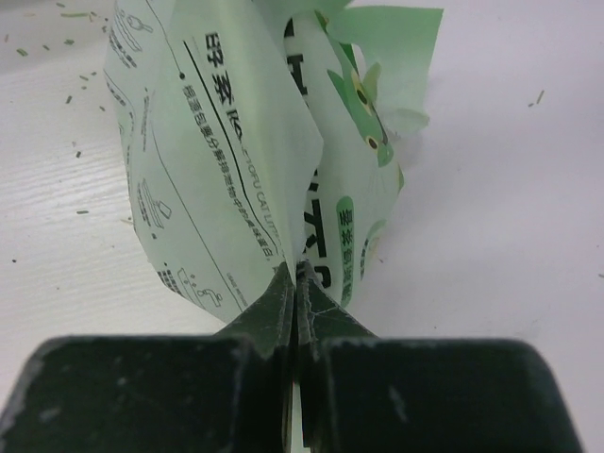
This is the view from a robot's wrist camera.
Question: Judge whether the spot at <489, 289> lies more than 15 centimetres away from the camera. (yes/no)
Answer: Yes.

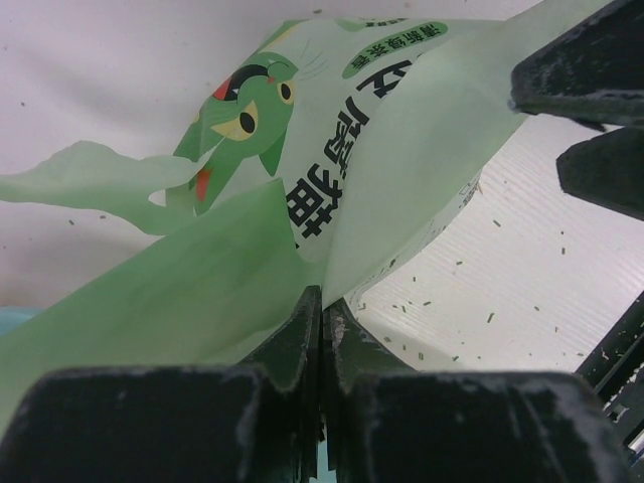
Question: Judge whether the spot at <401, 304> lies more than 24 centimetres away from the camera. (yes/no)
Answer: Yes.

